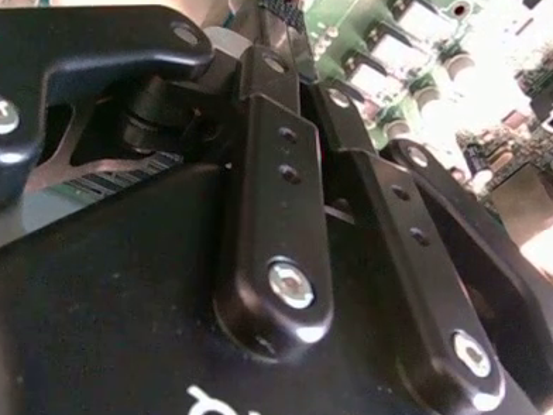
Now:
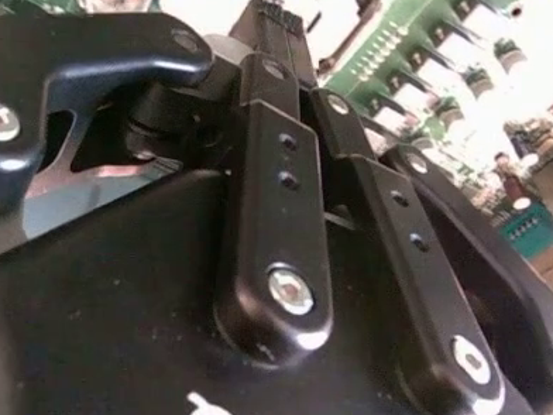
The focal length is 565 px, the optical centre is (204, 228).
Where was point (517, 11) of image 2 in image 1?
[460, 10]
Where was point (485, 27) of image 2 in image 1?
[424, 28]
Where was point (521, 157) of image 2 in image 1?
[474, 173]
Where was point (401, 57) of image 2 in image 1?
[333, 62]
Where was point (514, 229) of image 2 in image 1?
hidden
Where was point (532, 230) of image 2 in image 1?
hidden
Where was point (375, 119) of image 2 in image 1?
hidden
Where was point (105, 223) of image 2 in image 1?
on the gripper
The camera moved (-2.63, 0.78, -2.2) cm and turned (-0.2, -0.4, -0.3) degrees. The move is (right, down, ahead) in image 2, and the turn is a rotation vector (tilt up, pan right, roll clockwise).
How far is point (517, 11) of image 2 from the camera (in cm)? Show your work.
Match in image 1: (460, 10)
Lens distortion: small
Without the rotation = (460, 10) rotated by (0.2, 0.4, 0.3) degrees = (466, 8)
Shift in x = 466 - 517 = -51 px
Pixels from centre = 466 - 204 = 262 px
Depth = (focal length · move right - pixels from centre · move ahead) / shift = (565 · (-2.63) - 262 · (-2.2)) / (-51) = (-1485.95 - (-576.4)) / (-51) = -909.55 / (-51) = 17.8 cm
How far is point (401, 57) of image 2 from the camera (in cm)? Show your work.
Match in image 1: (333, 62)
Lens distortion: small
Without the rotation = (333, 62) rotated by (0.2, 0.4, 0.3) degrees = (338, 60)
Shift in x = 338 - 401 = -63 px
Pixels from centre = 338 - 204 = 134 px
Depth = (focal length · move right - pixels from centre · move ahead) / shift = (565 · (-2.63) - 134 · (-2.2)) / (-63) = (-1485.95 - (-294.8)) / (-63) = -1191.15 / (-63) = 18.9 cm
